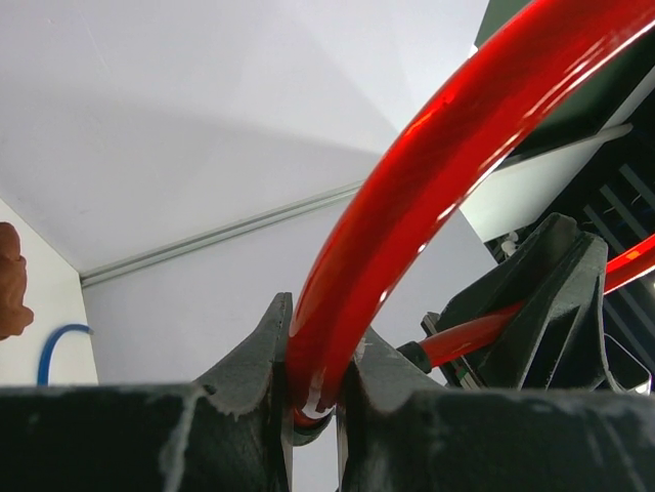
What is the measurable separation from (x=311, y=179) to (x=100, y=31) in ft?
1.90

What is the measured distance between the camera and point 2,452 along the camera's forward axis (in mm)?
32

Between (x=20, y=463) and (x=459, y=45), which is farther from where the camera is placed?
(x=459, y=45)

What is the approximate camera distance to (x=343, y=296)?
77 mm

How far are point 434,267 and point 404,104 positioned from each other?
390mm

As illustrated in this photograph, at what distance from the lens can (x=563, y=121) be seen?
1676mm

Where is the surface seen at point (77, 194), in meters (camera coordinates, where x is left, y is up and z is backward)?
(0.465, 0.096, -0.811)

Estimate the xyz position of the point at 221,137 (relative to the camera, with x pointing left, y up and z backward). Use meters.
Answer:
(0.204, 0.208, -0.849)

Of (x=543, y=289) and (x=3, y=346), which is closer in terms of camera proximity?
(x=543, y=289)

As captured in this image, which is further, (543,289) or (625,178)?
(625,178)

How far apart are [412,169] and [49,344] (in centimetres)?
77.7

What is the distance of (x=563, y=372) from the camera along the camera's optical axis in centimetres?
21.6

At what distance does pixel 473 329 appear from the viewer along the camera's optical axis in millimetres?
209

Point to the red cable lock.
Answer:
(435, 165)

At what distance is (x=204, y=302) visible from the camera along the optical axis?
1.01m

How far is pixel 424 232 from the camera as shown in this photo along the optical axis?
0.07 meters

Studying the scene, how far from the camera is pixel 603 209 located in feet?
7.02

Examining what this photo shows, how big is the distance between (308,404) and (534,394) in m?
0.07
